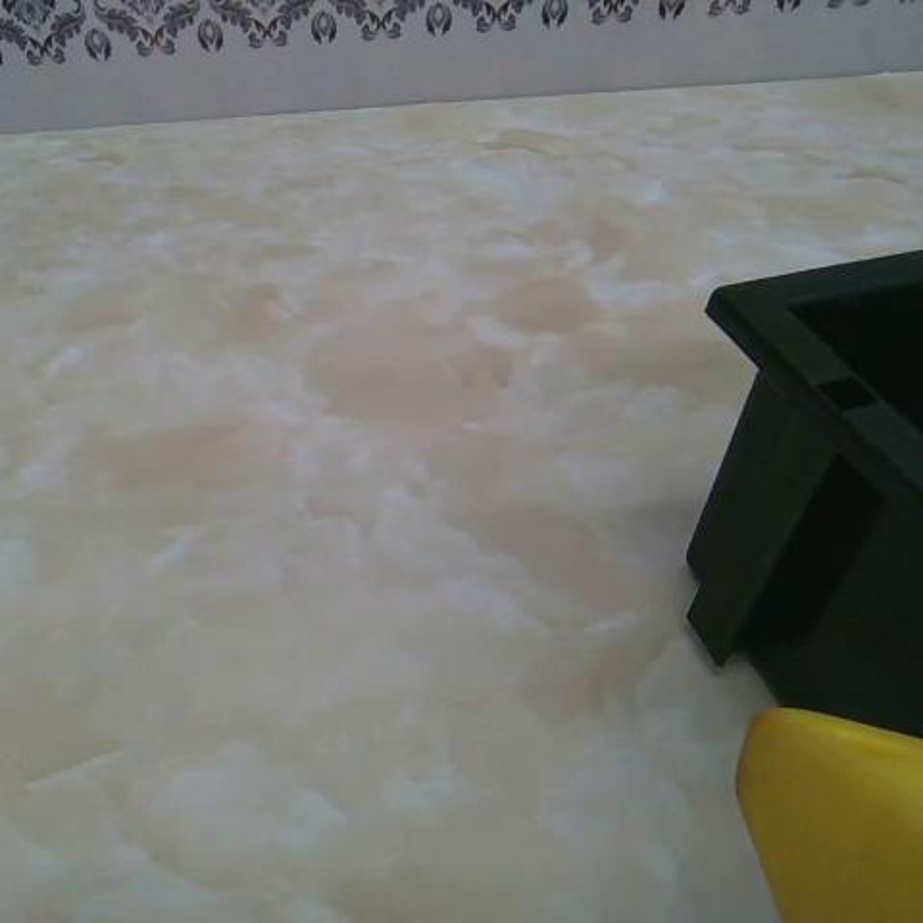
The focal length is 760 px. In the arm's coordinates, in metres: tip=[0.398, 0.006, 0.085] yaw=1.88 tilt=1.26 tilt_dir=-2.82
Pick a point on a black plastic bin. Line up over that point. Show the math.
Black plastic bin: at (837, 556)
Spot straight below the gripper: (375, 920)
Error right in the picture ≈ 0.086 m
Error up in the picture ≈ 0.045 m
Picture right, in the arm's axes = (cos(yaw), sin(yaw)) = (cos(1.88), sin(1.88)) = (-0.304, 0.953)
Picture up, in the arm's axes = (-sin(yaw), cos(yaw)) = (-0.953, -0.304)
Move = error right × picture right + error up × picture up = 0.086 × (-0.304, 0.953) + 0.045 × (-0.953, -0.304) = (-0.069, 0.068) m
New position = tip + move = (0.398, 0.006) + (-0.069, 0.068) = (0.329, 0.074) m
Length of the move = √((-0.069)² + 0.068²) = 0.097 m
Lined up before moving (within 0.02 m)? 0.097 ≥ 0.02, so no
